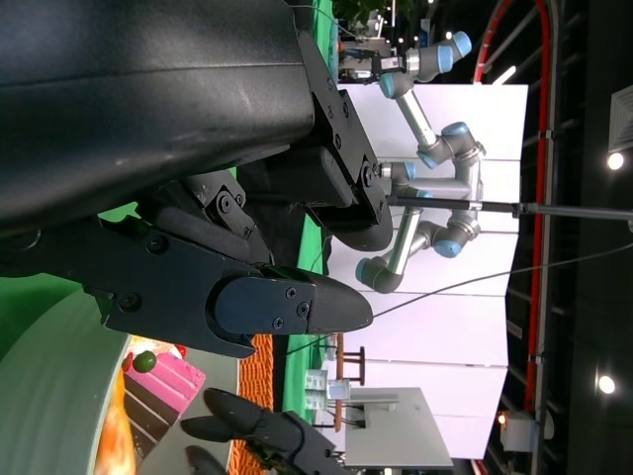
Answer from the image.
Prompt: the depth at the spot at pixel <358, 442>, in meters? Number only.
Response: 1.40

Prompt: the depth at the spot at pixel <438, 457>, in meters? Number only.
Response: 1.32

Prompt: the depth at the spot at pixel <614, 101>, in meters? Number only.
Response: 3.29

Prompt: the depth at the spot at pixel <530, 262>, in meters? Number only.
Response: 5.47

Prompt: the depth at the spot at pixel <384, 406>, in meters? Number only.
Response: 1.61

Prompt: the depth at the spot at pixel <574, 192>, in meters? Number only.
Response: 4.26

